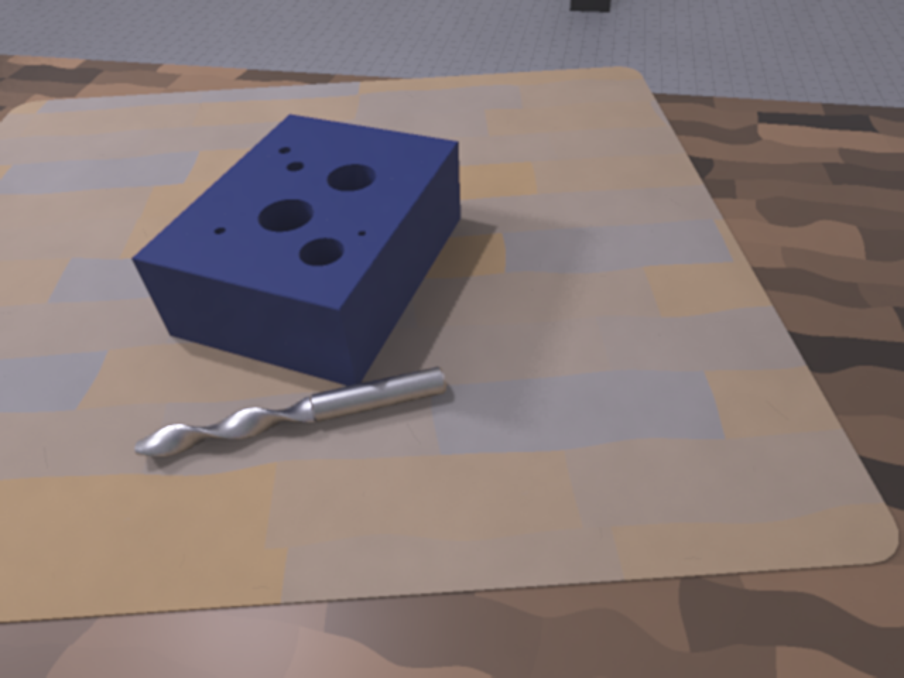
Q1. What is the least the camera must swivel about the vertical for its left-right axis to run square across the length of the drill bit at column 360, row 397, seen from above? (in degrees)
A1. Approx. 78°

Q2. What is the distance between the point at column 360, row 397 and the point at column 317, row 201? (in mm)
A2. Approx. 100 mm

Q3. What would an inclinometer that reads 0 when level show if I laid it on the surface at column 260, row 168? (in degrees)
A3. Approx. 0°

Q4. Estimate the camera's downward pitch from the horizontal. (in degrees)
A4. Approx. 46°

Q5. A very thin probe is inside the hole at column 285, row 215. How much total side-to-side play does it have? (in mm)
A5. Approx. 26 mm

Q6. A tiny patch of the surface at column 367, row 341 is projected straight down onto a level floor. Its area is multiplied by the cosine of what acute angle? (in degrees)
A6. Approx. 90°

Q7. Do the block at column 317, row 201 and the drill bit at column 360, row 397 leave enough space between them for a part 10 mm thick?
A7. No

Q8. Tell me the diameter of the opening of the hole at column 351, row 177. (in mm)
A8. Approx. 25 mm

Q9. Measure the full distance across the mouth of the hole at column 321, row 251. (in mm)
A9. Approx. 20 mm

